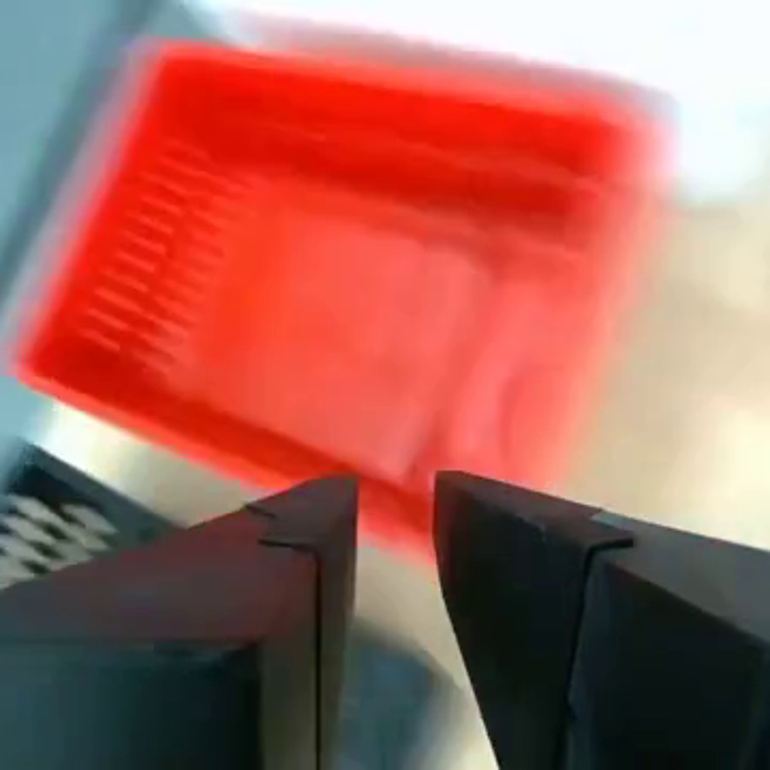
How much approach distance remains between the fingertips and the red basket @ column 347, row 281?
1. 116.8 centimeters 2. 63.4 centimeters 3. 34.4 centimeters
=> 3
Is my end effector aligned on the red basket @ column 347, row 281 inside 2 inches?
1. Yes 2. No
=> 1
